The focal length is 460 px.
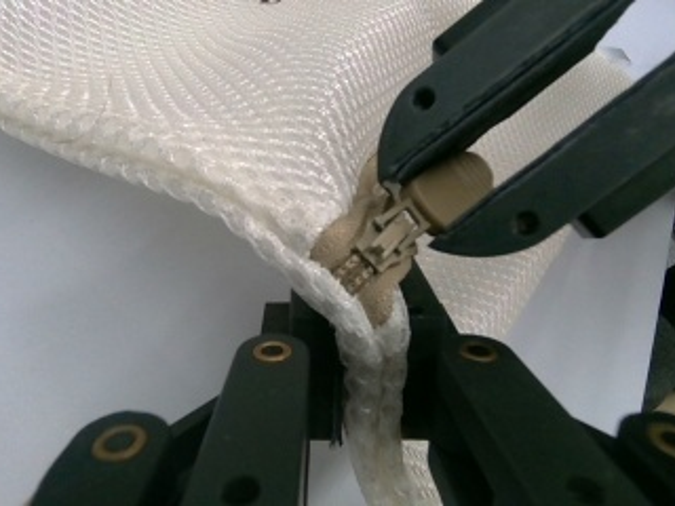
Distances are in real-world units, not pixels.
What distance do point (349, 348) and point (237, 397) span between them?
0.021 m

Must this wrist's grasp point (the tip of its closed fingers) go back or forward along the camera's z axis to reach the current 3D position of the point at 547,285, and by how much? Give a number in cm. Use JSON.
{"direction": "forward", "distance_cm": 7.3}

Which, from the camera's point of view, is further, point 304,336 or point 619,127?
point 304,336

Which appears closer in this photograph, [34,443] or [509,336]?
[34,443]

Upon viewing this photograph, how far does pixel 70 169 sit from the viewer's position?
0.381 ft

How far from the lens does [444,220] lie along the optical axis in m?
0.065

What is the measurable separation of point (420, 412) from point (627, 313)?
0.545ft

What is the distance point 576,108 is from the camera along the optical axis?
21.8 centimetres

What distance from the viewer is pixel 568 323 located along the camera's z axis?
0.184 meters

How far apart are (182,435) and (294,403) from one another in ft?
0.053

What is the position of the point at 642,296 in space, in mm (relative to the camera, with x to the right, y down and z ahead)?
(135, 19, 214)

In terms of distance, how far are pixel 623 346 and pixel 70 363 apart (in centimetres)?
19.8

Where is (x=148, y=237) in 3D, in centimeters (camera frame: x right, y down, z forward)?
(-5.1, -0.4, 11.9)

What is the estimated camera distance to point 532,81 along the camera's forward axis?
6.3 cm

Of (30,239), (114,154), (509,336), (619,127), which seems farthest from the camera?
(509,336)

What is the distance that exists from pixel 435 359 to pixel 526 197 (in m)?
0.030

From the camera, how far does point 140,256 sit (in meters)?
0.116

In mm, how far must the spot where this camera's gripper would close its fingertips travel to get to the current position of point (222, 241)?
35

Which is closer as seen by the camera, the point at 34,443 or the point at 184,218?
the point at 34,443

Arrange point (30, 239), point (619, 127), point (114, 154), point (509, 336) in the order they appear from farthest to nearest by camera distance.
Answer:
1. point (509, 336)
2. point (30, 239)
3. point (114, 154)
4. point (619, 127)

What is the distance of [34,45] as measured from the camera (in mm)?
100

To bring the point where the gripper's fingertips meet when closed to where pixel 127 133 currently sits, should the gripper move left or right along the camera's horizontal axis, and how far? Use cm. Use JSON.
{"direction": "left", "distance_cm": 3.7}

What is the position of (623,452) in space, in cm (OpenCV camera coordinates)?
(3.3, 2.3, 5.6)

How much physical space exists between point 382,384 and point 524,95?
0.160ft

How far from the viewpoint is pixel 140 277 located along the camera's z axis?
0.113 meters

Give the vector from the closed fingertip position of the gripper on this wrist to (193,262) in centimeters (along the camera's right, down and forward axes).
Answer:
(-4.0, -0.5, 0.8)

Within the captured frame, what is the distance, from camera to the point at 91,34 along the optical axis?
0.389 feet
